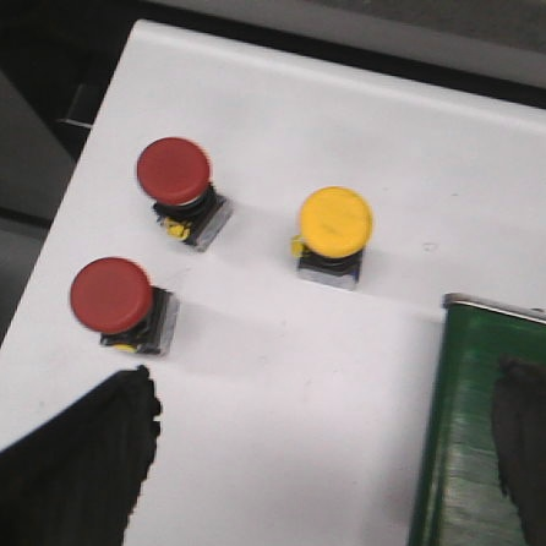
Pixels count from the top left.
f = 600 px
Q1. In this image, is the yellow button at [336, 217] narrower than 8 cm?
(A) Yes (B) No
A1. A

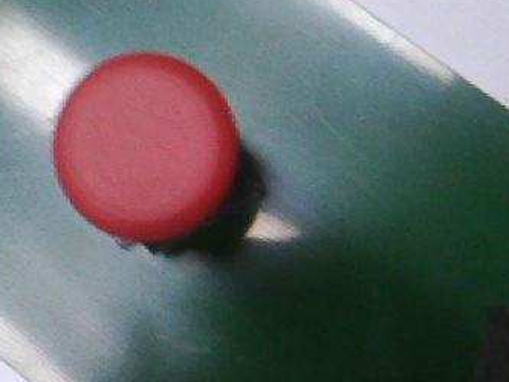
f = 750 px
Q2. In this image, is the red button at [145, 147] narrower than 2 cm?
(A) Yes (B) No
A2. B

